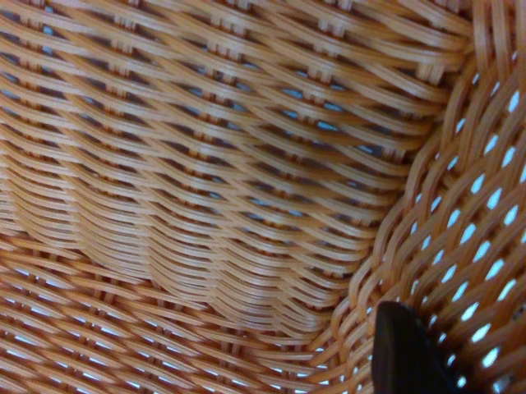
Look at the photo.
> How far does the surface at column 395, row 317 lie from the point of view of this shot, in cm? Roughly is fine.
It's roughly 11 cm from the lens.
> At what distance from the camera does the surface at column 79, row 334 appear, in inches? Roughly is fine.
I'd say 8 in.
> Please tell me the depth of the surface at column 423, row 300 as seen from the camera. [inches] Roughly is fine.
Close to 5 in.
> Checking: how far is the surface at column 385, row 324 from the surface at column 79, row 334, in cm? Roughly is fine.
Just about 14 cm.
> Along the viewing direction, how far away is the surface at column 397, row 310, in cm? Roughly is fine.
Maybe 12 cm.
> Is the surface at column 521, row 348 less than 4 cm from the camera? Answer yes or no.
no
